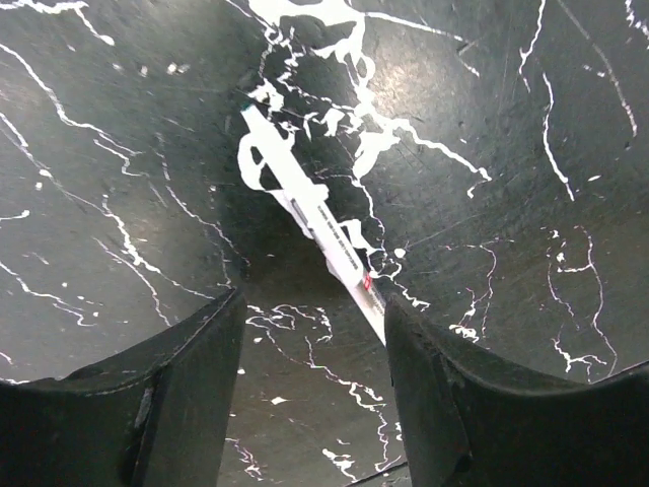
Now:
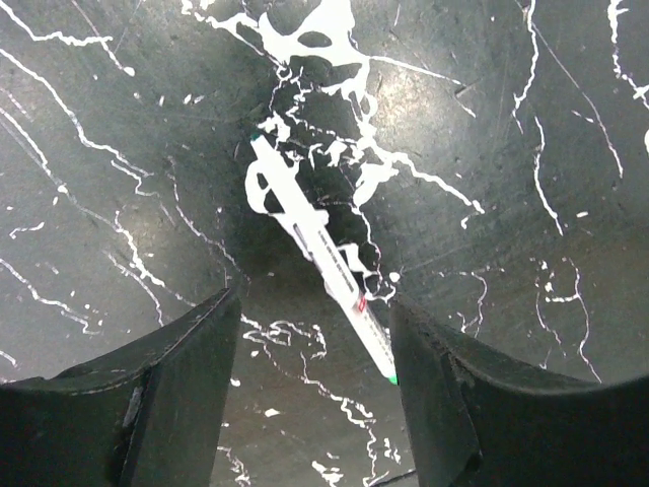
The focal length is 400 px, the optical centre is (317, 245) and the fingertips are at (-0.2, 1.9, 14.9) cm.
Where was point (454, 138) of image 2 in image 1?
[458, 100]
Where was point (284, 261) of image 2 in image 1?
[284, 240]
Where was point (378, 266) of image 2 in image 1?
[382, 242]
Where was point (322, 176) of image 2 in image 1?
[320, 147]
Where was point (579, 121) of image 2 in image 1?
[590, 76]
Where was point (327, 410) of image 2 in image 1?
[335, 395]
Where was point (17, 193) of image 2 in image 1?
out of view
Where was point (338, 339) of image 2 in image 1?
[343, 321]
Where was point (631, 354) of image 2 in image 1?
[646, 324]
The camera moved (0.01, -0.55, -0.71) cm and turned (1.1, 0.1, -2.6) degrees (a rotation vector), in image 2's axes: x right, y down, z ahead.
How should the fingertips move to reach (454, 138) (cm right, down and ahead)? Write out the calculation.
Same point in image 1: (458, 100)
Lens distortion: small
Without the rotation = (458, 100) rotated by (-1.1, -0.1, 2.6) degrees = (463, 115)
Shift in y = 115 - 138 = -23 px
Pixels from centre = 115 - 245 = -130 px
Depth = (focal length * move down - pixels from centre * move ahead) / shift = (400 * (-0.55) - (-130) * (-0.71)) / (-23) = (-220 - 92.3) / (-23) = -312.3 / (-23) = 13.6 cm
Right of the camera = (x - centre x) * depth / focal length = (454 - 317) * 13.6 / 400 = 4.7 cm
Down from the camera = (y - centre y) * depth / focal length = (138 - 245) * 13.6 / 400 = -3.6 cm
Offset = (right, down, depth) - fingertips = (4.7, -3.6, 13.6) - (-0.2, 1.9, 14.9) = (4.9, -5.5, -1.3) cm
Between the fingers? no
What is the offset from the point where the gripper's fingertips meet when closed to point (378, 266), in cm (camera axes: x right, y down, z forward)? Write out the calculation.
Same point in image 1: (382, 242)
Lens distortion: small
Without the rotation = (382, 242) rotated by (-1.1, -0.1, 2.6) degrees = (381, 253)
Shift in y = 253 - 266 = -13 px
Pixels from centre = 253 - 245 = 8 px
Depth = (focal length * move down - pixels from centre * move ahead) / shift = (400 * (-0.55) - 8 * (-0.71)) / (-13) = (-220 - (-5.68)) / (-13) = -214.32 / (-13) = 16.5 cm
Right of the camera = (x - centre x) * depth / focal length = (378 - 317) * 16.5 / 400 = 2.5 cm
Down from the camera = (y - centre y) * depth / focal length = (266 - 245) * 16.5 / 400 = 0.9 cm
Offset = (right, down, depth) - fingertips = (2.5, 0.9, 16.5) - (-0.2, 1.9, 14.9) = (2.7, -1.0, 1.6) cm
Between the fingers? no
